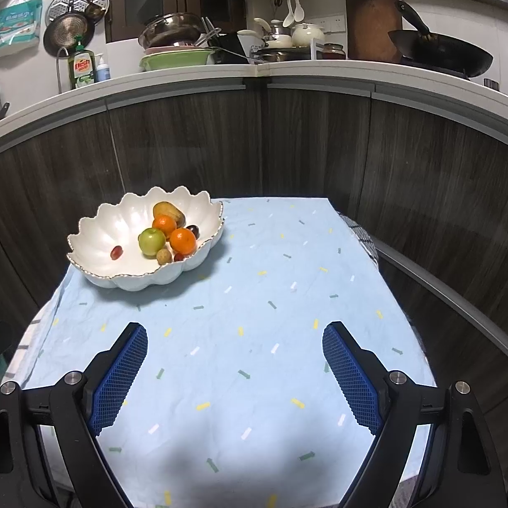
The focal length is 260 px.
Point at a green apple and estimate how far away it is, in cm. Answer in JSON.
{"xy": [151, 240], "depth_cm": 41.1}
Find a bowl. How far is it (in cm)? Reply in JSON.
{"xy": [188, 57], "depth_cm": 73.1}
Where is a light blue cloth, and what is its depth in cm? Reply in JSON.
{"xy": [287, 269], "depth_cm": 40.1}
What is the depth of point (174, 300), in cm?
36.3
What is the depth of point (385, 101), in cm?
36.4
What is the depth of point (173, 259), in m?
0.43
